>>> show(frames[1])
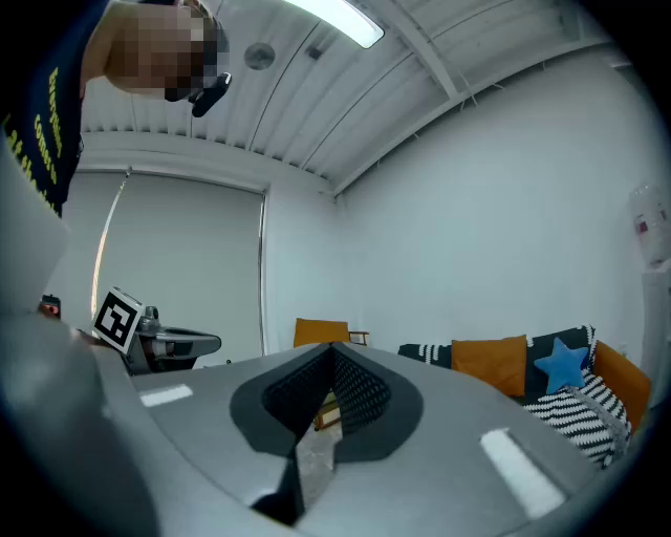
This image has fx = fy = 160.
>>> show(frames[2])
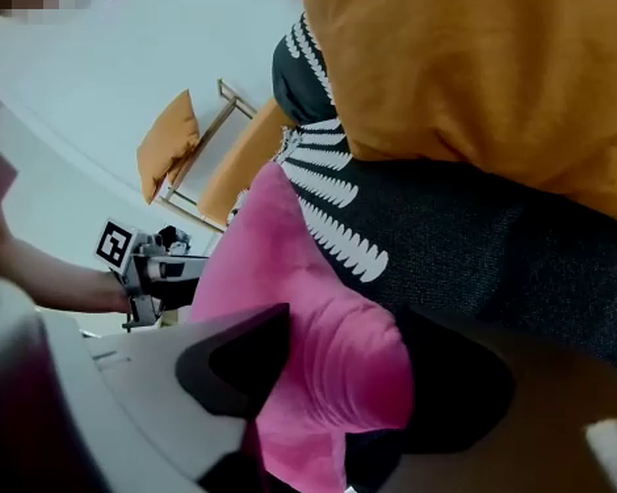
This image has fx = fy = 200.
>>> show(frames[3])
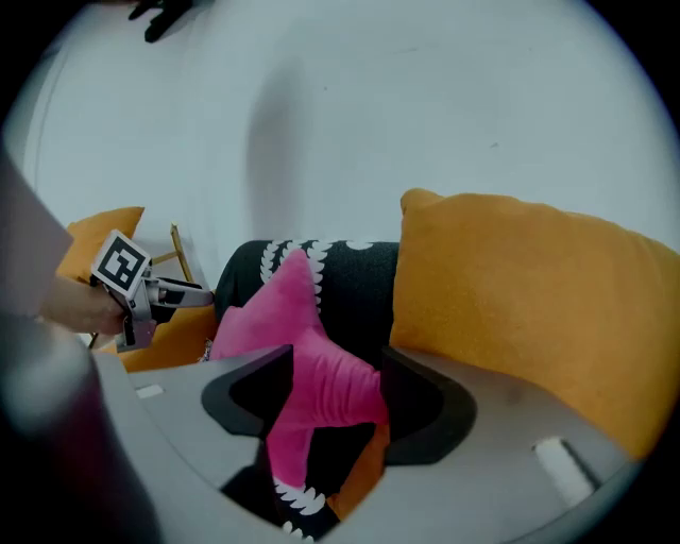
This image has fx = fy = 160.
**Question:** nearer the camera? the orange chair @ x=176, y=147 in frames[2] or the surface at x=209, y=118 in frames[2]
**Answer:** The orange chair @ x=176, y=147 in frames[2].

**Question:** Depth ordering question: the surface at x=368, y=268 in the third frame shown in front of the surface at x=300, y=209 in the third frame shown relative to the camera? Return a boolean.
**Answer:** True

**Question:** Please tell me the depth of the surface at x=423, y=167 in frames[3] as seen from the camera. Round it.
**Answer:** 17cm.

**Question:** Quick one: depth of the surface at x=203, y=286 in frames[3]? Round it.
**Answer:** 71cm.

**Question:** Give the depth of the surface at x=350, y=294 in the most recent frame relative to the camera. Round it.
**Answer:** 22cm.

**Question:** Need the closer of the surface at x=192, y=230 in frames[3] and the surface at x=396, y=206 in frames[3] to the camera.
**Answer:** The surface at x=396, y=206 in frames[3].

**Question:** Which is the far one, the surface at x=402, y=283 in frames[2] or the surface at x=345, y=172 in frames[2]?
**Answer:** The surface at x=345, y=172 in frames[2].

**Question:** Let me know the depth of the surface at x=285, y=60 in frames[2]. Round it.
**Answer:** 48cm.

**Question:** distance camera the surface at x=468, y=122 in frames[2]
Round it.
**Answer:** 11cm.

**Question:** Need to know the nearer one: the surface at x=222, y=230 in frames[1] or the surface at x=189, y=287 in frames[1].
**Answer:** The surface at x=189, y=287 in frames[1].

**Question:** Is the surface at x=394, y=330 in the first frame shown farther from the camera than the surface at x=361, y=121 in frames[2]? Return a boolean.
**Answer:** True

